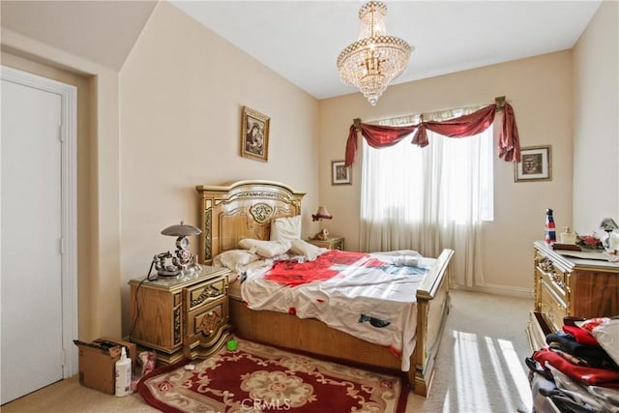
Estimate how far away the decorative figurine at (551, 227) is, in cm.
247.7
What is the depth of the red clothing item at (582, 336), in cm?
121.7
